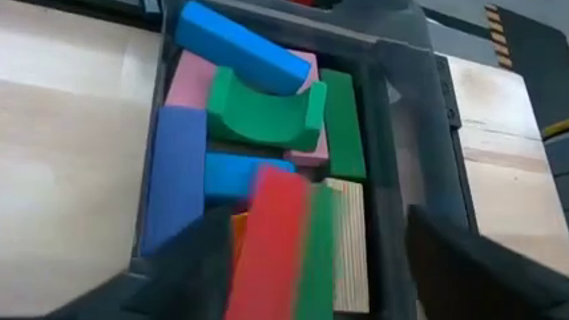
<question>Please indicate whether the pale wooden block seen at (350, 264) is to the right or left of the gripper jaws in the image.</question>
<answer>right</answer>
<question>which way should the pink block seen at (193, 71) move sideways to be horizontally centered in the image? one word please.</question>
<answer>right</answer>
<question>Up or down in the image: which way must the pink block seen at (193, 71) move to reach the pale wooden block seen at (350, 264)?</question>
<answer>down</answer>
